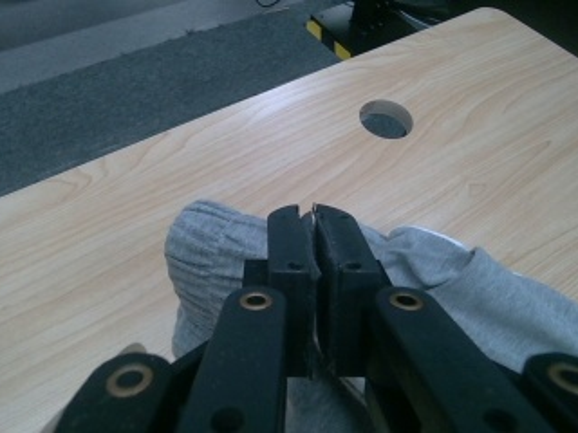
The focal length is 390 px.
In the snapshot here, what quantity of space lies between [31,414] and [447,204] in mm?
315

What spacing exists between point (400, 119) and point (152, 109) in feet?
3.110

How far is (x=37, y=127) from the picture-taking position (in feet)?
3.515

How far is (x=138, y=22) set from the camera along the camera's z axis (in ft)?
4.443

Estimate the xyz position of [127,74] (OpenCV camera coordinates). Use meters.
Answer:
(-0.513, -0.449, 1.210)

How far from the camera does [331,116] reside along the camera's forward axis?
0.358m

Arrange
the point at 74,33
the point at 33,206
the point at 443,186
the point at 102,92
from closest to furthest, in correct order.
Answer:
the point at 33,206, the point at 443,186, the point at 102,92, the point at 74,33

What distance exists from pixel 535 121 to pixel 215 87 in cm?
100.2

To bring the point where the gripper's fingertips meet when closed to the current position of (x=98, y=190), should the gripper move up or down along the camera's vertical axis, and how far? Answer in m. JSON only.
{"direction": "up", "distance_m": 0.028}

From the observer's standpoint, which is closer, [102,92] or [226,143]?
[226,143]

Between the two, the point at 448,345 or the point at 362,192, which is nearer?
the point at 448,345

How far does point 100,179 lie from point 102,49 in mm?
1197

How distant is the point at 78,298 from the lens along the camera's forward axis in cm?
25.0

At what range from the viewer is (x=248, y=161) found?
1.058 ft

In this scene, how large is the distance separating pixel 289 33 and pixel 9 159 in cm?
98.0

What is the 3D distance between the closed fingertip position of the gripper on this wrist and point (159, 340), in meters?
0.168

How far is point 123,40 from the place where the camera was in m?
1.295

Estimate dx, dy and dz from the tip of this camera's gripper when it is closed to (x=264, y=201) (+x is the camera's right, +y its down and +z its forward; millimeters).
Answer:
(-23, -19, 189)

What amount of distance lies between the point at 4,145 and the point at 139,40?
0.558 metres

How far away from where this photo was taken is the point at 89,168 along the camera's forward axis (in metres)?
0.304

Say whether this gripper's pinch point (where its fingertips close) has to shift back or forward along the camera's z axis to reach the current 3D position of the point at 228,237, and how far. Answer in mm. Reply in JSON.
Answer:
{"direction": "forward", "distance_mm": 29}

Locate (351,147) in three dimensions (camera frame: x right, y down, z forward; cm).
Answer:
(5.3, -6.0, 34.1)

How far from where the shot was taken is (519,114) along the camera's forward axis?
0.382 m

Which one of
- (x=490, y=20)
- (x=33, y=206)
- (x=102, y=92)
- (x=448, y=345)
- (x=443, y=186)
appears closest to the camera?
(x=448, y=345)

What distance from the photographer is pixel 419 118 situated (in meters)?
0.367

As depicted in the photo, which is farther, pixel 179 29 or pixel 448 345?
pixel 179 29

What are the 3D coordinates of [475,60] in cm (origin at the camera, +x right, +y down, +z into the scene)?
(19.6, -16.5, 42.1)
